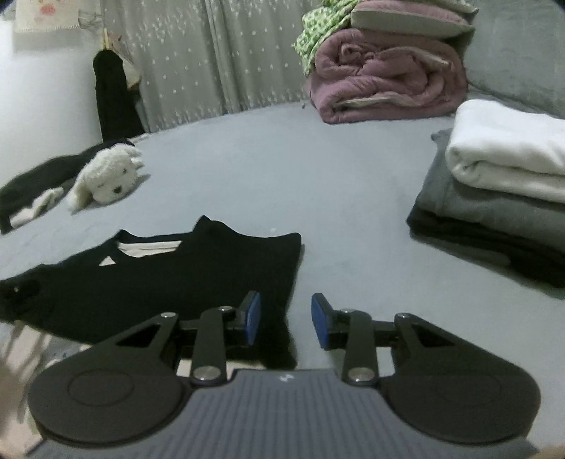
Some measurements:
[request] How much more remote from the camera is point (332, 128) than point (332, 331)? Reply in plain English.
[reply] From the camera, point (332, 128) is more distant than point (332, 331) by 55.1 centimetres.
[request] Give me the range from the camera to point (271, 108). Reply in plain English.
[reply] The z-distance from the camera to point (271, 108) is 116.5 centimetres.
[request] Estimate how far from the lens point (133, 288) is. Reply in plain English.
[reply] From the lens, point (133, 288) is about 21.8 centimetres away.
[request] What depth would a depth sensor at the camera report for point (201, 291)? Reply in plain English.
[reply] The estimated depth of point (201, 291) from the camera is 20.4 centimetres.
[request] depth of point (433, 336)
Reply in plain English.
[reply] By my estimate, point (433, 336) is 7.3 centimetres from the camera.
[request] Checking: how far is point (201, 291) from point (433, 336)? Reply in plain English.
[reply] distance from point (201, 291) to point (433, 336) is roughly 17.6 centimetres
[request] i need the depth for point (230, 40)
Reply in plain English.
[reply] By my estimate, point (230, 40) is 174.2 centimetres from the camera.
